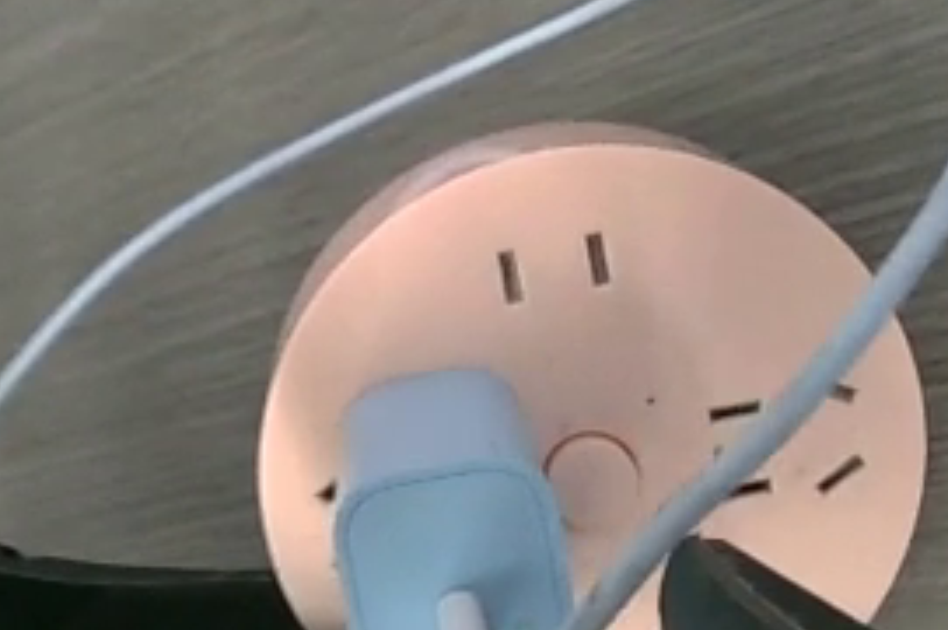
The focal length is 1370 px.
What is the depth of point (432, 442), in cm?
17.3
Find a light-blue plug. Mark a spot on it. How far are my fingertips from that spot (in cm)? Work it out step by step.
Where the fingertips would meet: at (301, 563), depth ≈ 14.9 cm
Light-blue plug: at (449, 519), depth ≈ 16.5 cm
Ahead = object depth - fingertip depth = 16.5 - 14.9 = 1.6 cm
Right of the fingertips ≈ 1.8 cm
Down from the fingertips ≈ -0.3 cm
Distance = √(ahead² + right² + down²) = √(1.6² + 1.8² + (-0.3)²) = 2.4 cm
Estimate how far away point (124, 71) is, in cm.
33.2
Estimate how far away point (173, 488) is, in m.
0.322
